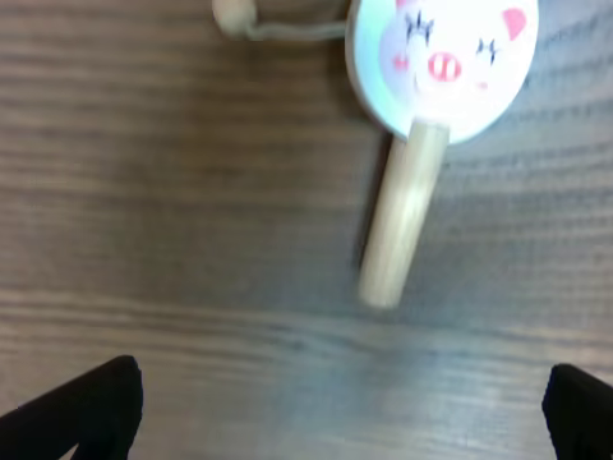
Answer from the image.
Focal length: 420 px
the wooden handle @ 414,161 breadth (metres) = 0.014
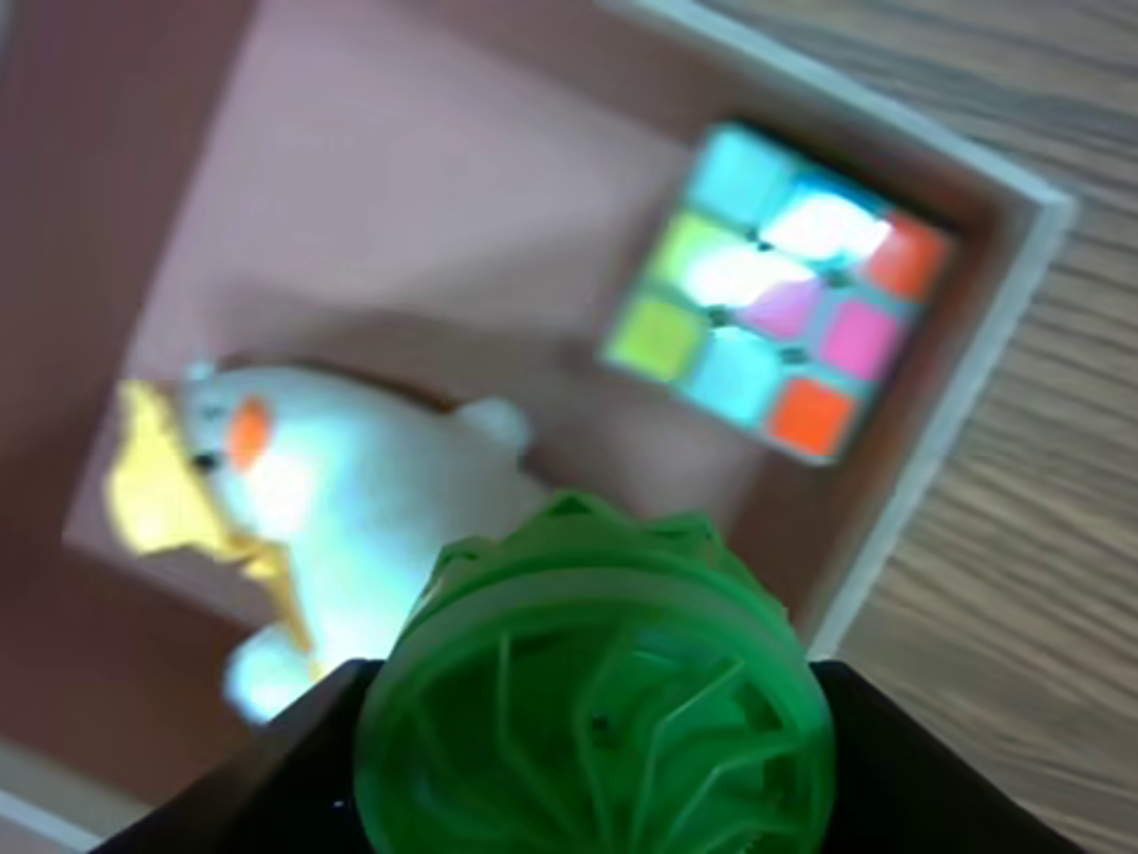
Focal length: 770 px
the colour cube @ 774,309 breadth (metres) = 0.060
